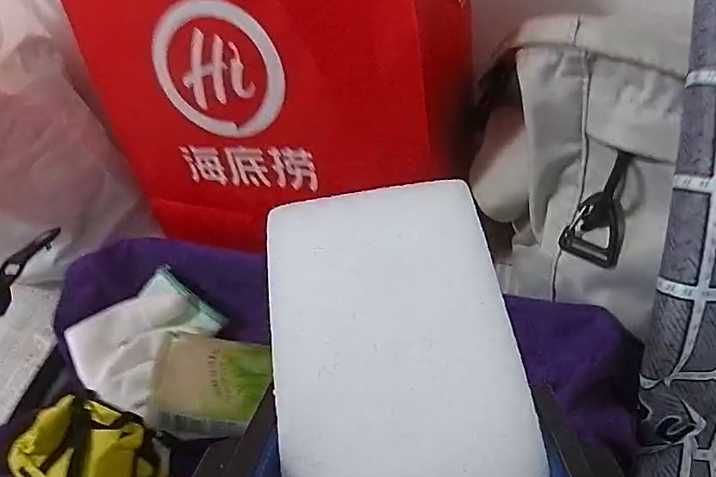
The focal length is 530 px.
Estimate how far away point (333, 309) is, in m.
0.111
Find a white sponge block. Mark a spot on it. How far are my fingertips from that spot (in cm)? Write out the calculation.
Where the fingertips would meet: at (415, 408), depth ≈ 12.9 cm
White sponge block: at (410, 438), depth ≈ 9.3 cm
Ahead = object depth − fingertip depth = 9.3 − 12.9 = -3.6 cm
Right of the fingertips ≈ -0.1 cm
Down from the fingertips ≈ -0.4 cm
Total distance = √(ahead² + right² + down²) = √((-3.6)² + (-0.1)² + (-0.4)²) = 3.6 cm
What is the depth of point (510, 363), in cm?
10.4
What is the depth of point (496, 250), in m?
0.360
